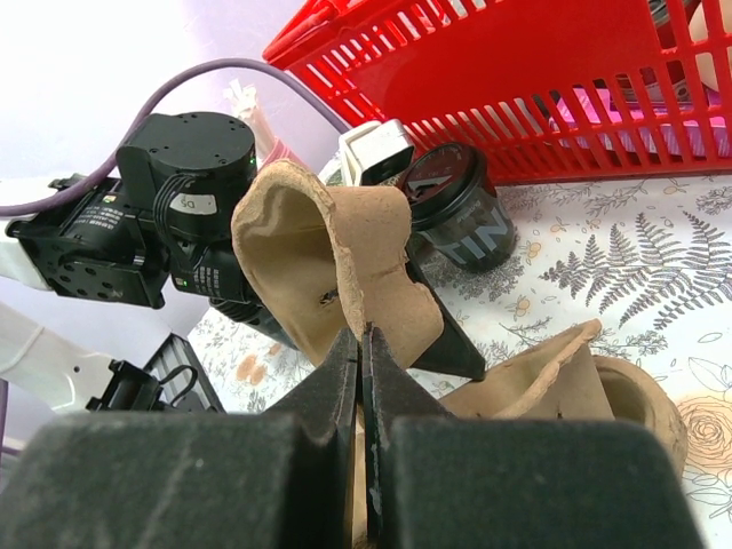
### Distance of the spot at x=344, y=531 from the lens? [centimetres] A rough figure will do.
About 7 cm.

### Which object lies further away from the lens, the spot at x=133, y=101 or the spot at x=434, y=103?
The spot at x=133, y=101.

### How much is the distance from the spot at x=434, y=103 to the spot at x=713, y=327? [centimetres] A rough figure will do.
About 27 cm.

### What's the spatial distance between the spot at x=344, y=531 and the spot at x=16, y=432? [centimetres] A rough figure will do.
About 90 cm.

### Could you estimate how far the spot at x=100, y=158 is from the camera? [centimetres] A rough figure will do.
About 72 cm.

### depth of the spot at x=488, y=316
[centimetres] A rough figure will do.
About 38 cm.

### Which is nearer in depth, the spot at x=16, y=432 or the spot at x=713, y=327?
The spot at x=713, y=327.

### What's the distance between the spot at x=100, y=158 and the spot at x=488, y=316? [centimetres] A rough figure will do.
About 67 cm.

